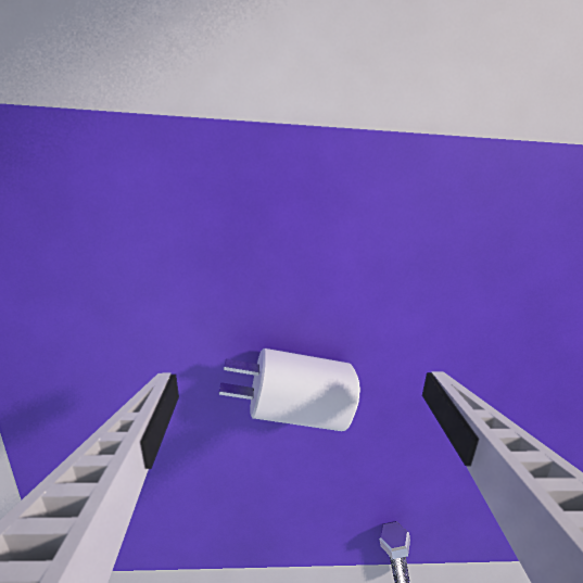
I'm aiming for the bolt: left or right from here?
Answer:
right
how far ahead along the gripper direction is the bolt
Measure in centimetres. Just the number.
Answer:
2.6
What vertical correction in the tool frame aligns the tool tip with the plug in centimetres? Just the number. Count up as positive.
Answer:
-1.4
